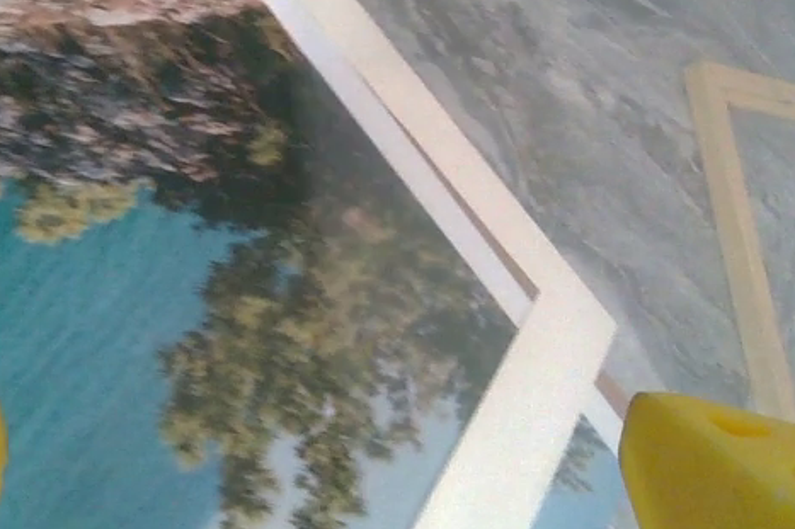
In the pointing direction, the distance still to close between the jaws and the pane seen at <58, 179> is 4.8 in.
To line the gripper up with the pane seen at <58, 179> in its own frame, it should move 3.2 in to the left and 0.8 in down.
